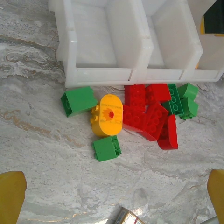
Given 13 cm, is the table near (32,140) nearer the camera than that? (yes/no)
No.
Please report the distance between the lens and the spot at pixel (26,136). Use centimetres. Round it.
24 cm.
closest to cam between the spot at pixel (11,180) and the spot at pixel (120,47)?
The spot at pixel (11,180).
